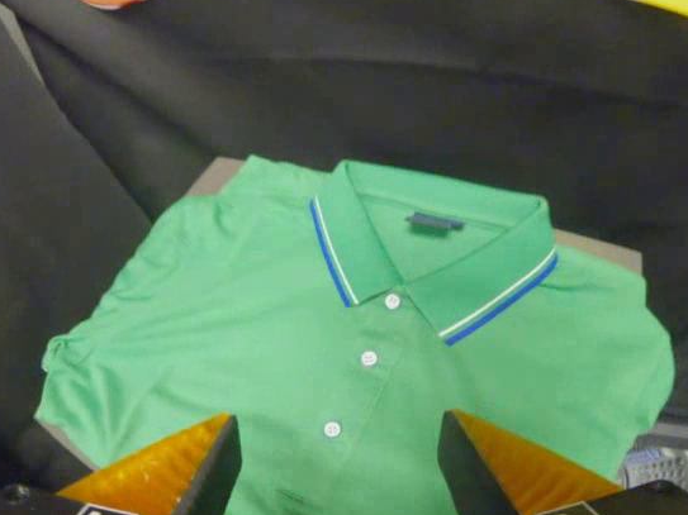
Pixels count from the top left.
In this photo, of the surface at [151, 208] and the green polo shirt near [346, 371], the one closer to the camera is the green polo shirt near [346, 371].
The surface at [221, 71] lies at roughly 60.2 cm from the camera.
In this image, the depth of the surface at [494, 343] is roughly 21.2 cm.
